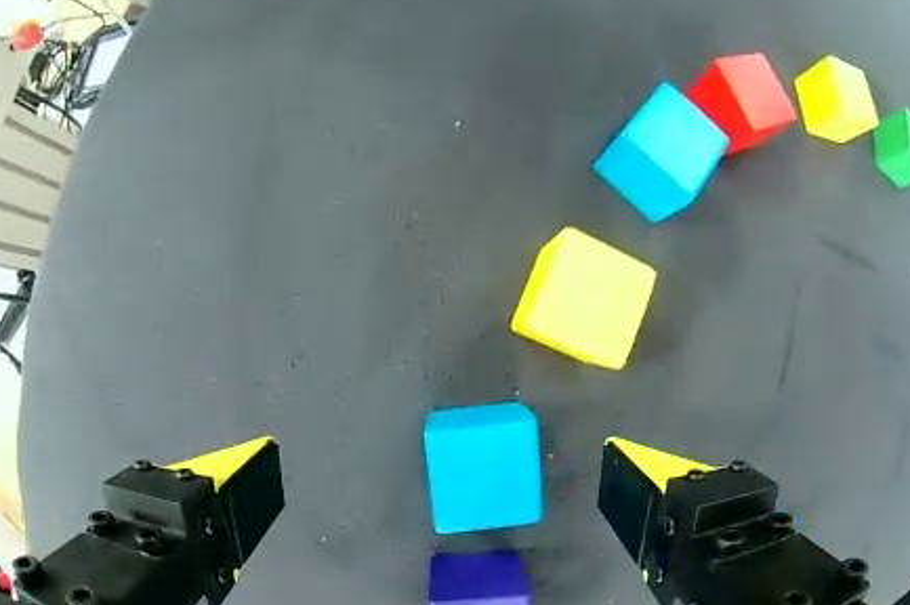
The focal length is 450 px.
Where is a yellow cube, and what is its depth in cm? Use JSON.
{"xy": [585, 299], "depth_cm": 11.0}
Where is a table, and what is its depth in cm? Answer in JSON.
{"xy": [341, 116], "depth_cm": 14.7}
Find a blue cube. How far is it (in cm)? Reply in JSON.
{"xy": [482, 465], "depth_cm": 10.8}
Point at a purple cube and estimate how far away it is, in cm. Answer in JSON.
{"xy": [480, 603], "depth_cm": 10.3}
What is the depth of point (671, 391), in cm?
13.8
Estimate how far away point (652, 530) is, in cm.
7.3
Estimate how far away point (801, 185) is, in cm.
14.5
